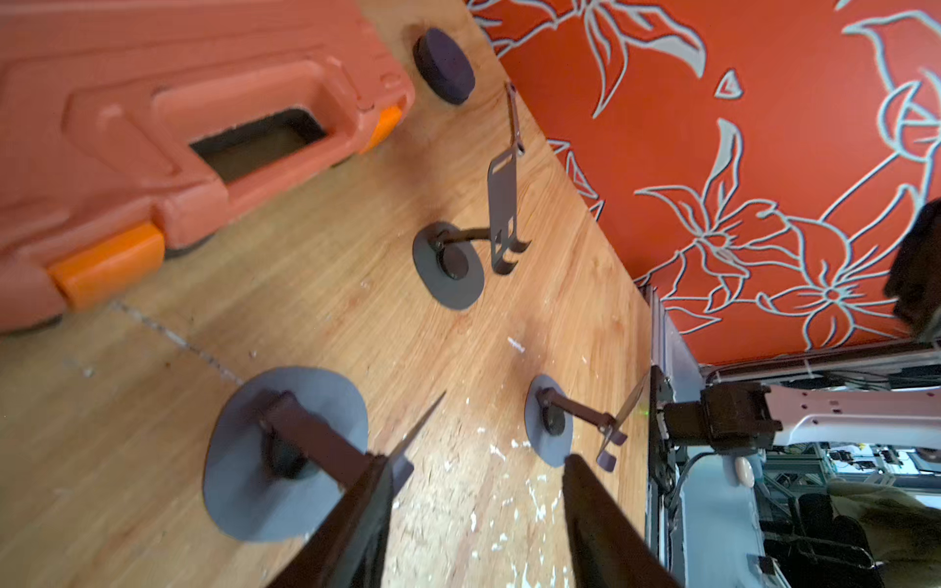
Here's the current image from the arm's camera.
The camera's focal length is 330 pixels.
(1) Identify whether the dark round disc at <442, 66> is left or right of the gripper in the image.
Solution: Hmm, left.
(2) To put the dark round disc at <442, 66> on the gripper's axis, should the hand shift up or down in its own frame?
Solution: In the gripper frame, pointing straight at the dark round disc at <442, 66> requires the gripper to move up.
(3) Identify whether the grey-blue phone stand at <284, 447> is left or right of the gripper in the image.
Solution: Hmm, left.
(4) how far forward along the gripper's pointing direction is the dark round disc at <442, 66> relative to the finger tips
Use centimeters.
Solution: I'd say 38.8 centimeters.
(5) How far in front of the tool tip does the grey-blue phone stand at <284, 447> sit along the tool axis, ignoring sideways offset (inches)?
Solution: The grey-blue phone stand at <284, 447>: 2.4 inches.
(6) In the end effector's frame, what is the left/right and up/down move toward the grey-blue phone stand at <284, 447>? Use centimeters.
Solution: It's 10.6 centimeters to the left and 6.9 centimeters down in the gripper's frame.
